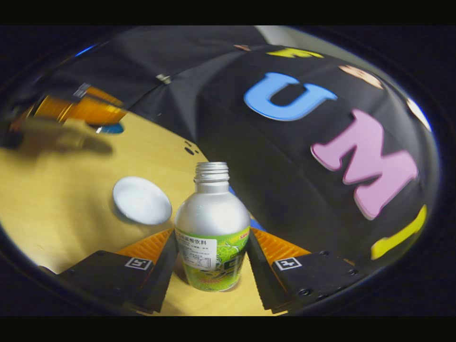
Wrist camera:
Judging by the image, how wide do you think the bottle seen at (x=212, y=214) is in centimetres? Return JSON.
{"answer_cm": 6}
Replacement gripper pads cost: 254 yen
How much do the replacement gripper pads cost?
The replacement gripper pads cost 254 yen.
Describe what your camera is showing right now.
An open silver and green bottle stands between my gripper's fingers on a light yellowish surface, with a white round object nearby and colorful letters on a black background.
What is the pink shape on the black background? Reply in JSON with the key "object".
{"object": "letter M"}
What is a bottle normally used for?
It is normally used for holding and carrying drinks or other liquids.
